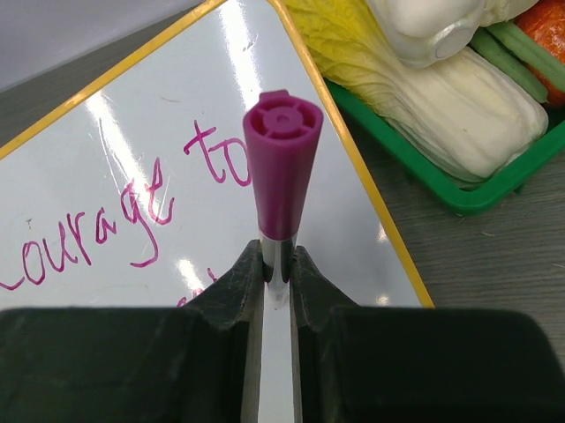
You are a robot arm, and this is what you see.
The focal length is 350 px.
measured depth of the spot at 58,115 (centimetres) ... 21
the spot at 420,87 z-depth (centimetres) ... 22
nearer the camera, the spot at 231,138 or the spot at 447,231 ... spot at 231,138
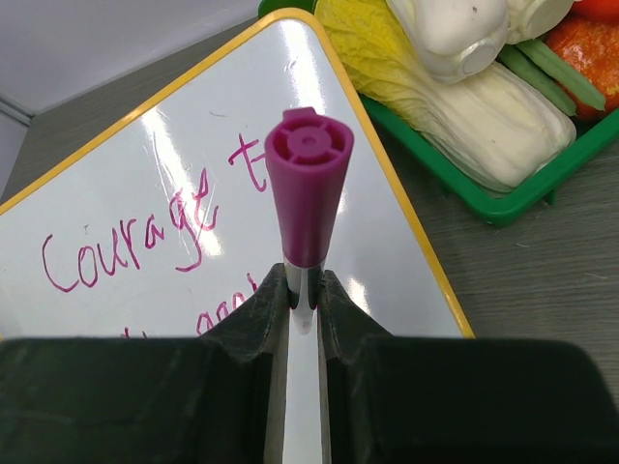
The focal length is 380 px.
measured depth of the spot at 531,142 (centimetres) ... 23
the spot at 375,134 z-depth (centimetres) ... 21
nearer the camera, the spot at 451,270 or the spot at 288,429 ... spot at 288,429
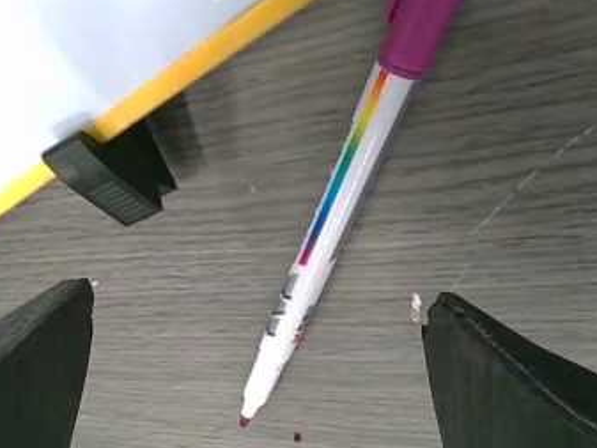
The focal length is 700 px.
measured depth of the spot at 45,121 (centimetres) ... 17
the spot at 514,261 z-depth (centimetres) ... 17
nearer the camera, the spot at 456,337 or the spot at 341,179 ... spot at 456,337
